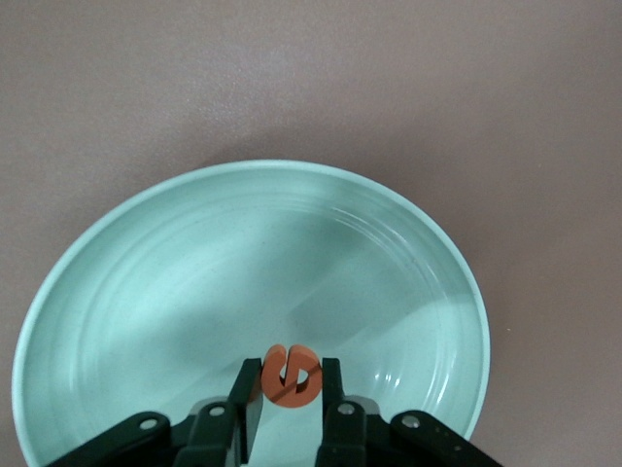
Ranking pixel (565, 110) and pixel (110, 193) by distance from the camera, which comes out farther?
Answer: Pixel (565, 110) is further.
the depth at pixel (421, 139)?
Answer: Approximately 17.3 centimeters.
delta depth pixel (183, 391) vs pixel (204, 178)?
Answer: Depth difference is 3.5 centimeters.
What's the depth of pixel (80, 89) in this frame?
Answer: Estimated at 14.4 centimeters.
How far away from the viewer does pixel (205, 283) sit?
Answer: About 16.3 centimeters.
Next, the distance between pixel (205, 283) and pixel (80, 89).
Answer: I'd say 9.1 centimeters.
